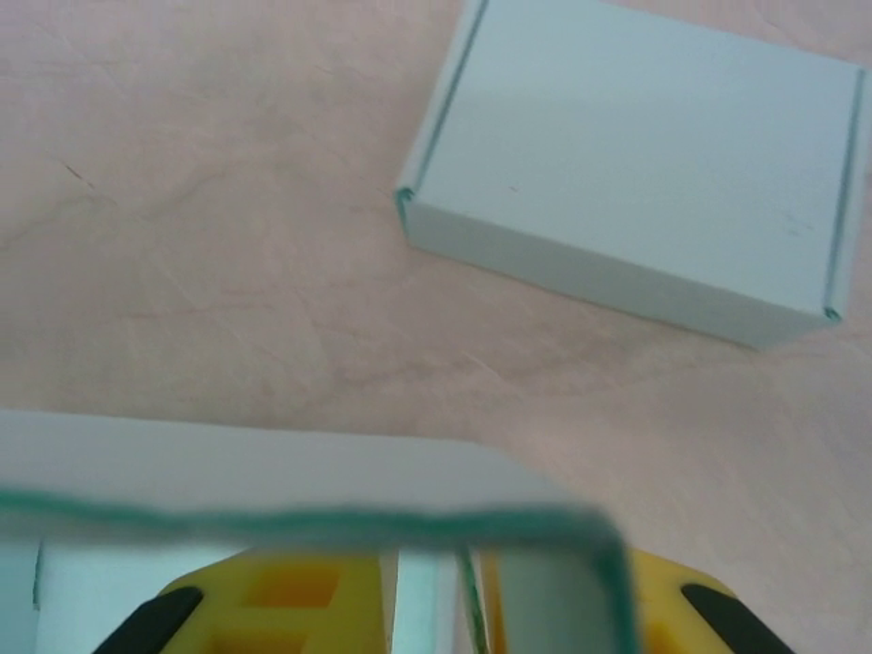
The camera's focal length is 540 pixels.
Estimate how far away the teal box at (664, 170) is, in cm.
18.5
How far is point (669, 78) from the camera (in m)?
0.195
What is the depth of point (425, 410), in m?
0.209
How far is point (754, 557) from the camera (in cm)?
19.3
